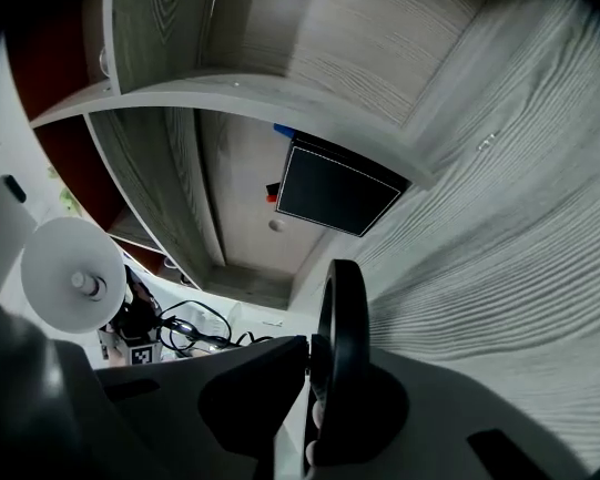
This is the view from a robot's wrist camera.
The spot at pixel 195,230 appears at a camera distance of 418 millimetres.
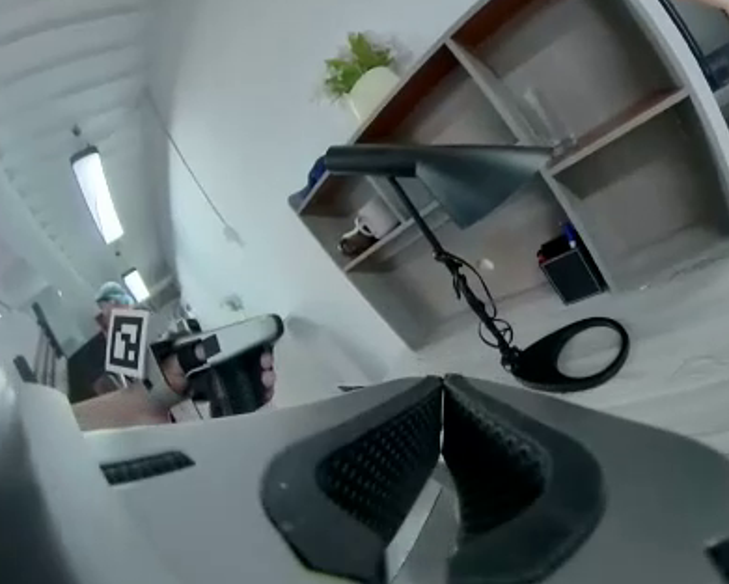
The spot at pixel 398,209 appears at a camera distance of 616 millimetres.
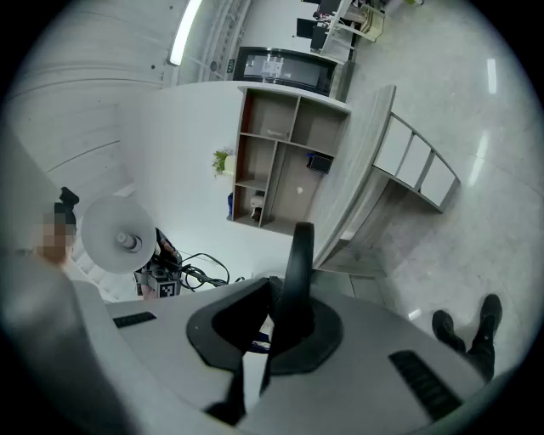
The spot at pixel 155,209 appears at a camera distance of 1267 millimetres.
